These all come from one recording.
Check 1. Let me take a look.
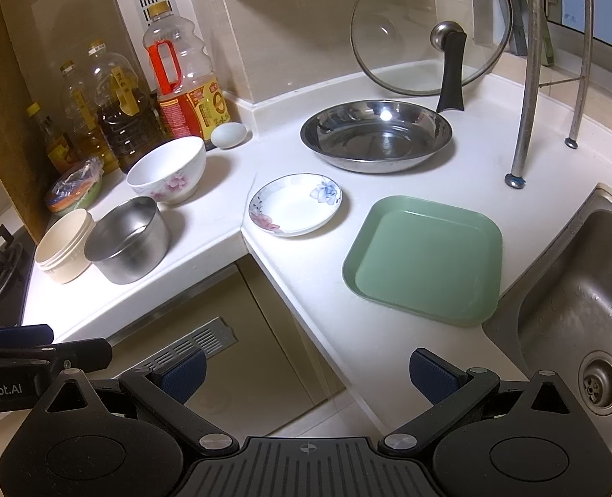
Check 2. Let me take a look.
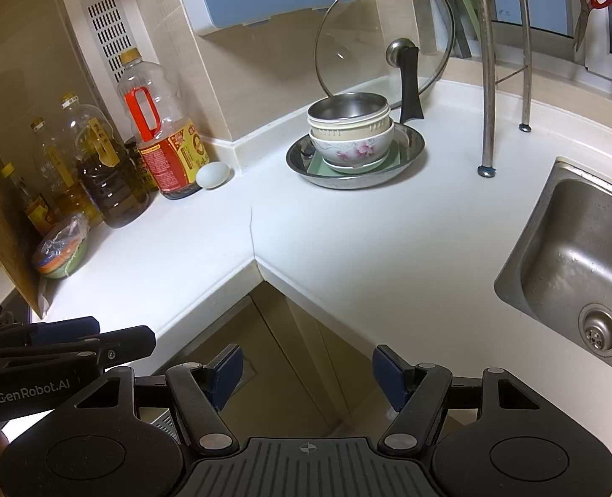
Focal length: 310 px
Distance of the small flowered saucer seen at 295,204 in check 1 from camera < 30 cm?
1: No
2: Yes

1

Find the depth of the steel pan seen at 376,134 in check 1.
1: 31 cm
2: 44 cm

2

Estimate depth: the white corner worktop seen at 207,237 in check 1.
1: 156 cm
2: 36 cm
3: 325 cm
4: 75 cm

2

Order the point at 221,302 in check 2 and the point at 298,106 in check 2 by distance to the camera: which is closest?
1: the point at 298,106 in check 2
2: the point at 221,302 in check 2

2

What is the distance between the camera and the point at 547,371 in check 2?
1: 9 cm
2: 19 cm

2

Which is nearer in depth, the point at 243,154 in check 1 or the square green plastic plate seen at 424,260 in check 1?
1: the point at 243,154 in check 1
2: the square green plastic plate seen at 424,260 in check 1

2

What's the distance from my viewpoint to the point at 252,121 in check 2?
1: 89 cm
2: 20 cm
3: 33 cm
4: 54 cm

4

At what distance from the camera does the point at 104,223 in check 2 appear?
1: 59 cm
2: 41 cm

1

